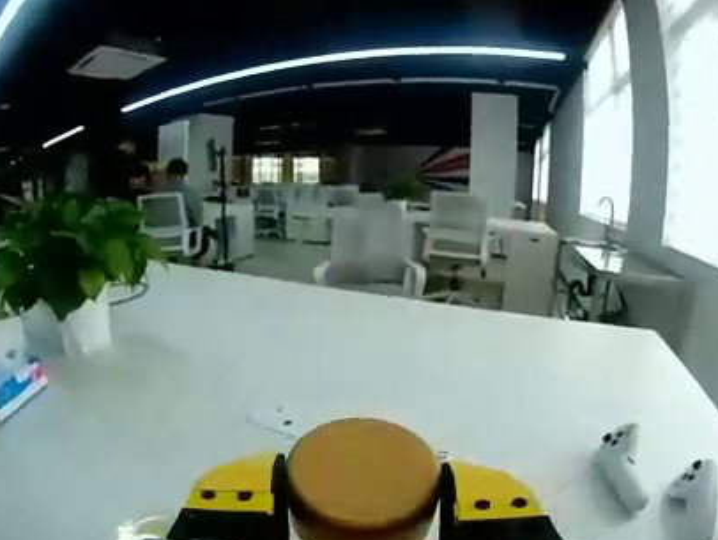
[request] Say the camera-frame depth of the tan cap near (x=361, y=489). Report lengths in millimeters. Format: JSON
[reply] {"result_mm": 85}
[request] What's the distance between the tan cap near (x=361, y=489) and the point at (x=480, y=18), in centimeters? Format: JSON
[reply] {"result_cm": 377}
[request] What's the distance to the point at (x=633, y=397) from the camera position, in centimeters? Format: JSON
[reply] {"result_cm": 47}
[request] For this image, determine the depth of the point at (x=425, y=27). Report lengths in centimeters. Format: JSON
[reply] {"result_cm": 309}
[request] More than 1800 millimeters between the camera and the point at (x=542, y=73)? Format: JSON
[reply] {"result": true}
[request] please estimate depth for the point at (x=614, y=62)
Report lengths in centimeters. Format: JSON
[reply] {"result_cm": 215}
